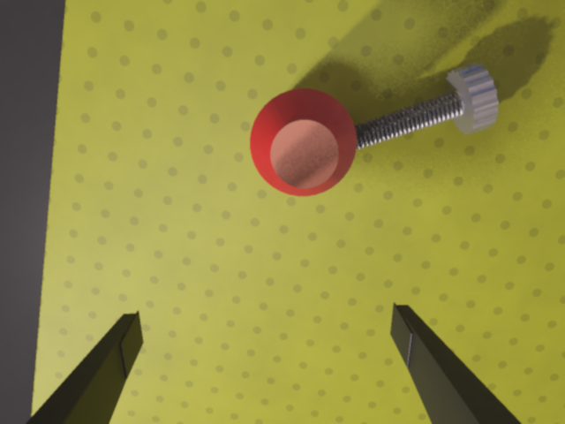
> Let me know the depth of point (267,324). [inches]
14 in.
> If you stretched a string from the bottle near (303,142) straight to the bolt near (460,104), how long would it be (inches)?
7 in.
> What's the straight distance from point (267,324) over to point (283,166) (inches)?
9 in.
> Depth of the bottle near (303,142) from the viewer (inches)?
7 in.
